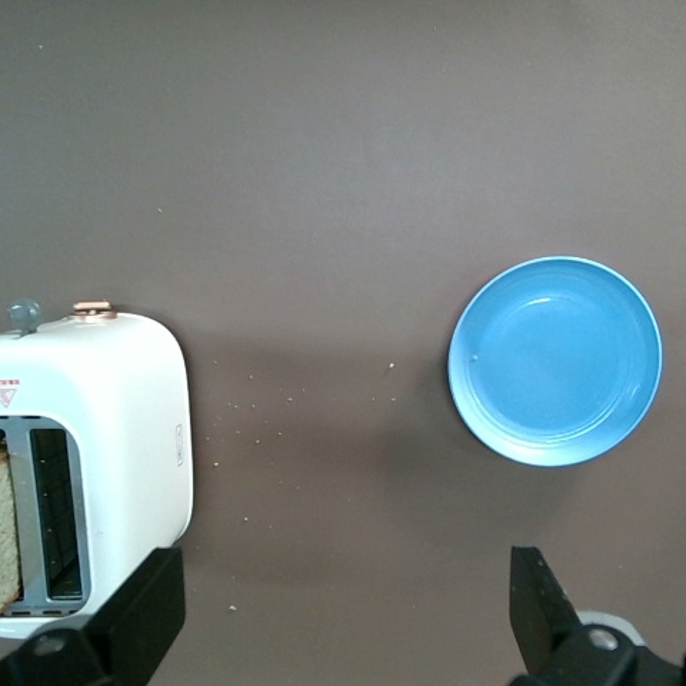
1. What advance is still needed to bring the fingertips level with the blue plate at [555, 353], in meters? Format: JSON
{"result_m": 0.370}
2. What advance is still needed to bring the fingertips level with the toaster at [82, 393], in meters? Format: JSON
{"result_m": 0.206}
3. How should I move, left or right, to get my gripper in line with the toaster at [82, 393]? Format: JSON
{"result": "left"}
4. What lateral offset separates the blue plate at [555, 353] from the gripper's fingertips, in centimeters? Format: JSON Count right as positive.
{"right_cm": 17.4}
